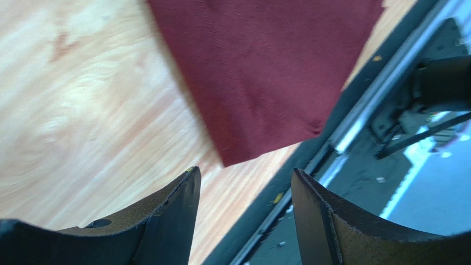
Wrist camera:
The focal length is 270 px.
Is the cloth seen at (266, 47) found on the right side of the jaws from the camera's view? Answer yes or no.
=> Yes
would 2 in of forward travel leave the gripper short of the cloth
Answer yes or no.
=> Yes
